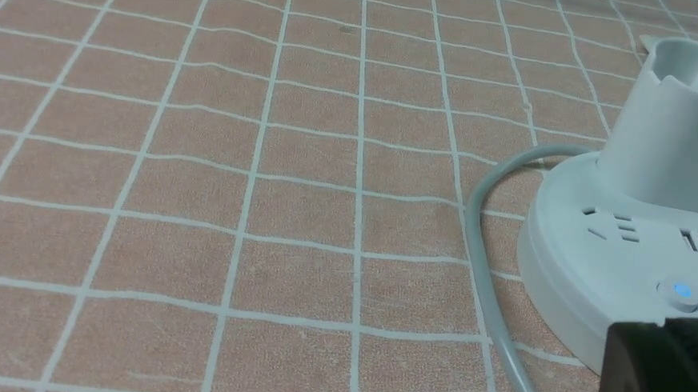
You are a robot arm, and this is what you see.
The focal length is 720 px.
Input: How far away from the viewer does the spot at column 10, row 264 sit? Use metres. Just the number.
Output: 0.27
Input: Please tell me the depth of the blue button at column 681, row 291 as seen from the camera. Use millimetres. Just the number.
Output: 265
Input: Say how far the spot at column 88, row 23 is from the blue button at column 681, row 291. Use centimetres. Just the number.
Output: 32
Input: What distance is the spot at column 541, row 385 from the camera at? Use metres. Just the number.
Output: 0.26
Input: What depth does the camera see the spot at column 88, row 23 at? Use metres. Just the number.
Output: 0.40
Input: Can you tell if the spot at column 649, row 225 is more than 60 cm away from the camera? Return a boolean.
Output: false
